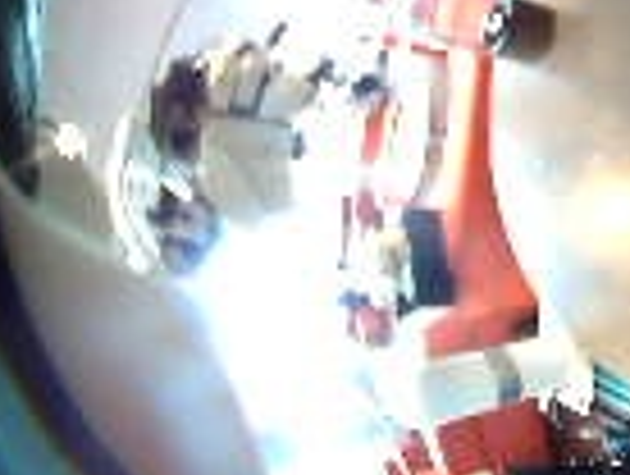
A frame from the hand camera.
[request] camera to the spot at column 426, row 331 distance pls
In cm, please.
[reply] approx. 165.9cm
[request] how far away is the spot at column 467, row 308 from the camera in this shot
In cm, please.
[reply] approx. 133.9cm
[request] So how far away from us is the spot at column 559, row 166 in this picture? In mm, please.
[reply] approx. 420mm
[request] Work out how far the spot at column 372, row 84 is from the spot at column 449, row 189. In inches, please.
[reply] approx. 159.7in
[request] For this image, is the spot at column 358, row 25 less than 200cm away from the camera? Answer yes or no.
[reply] no
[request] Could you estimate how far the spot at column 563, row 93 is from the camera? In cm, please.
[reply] approx. 39.2cm
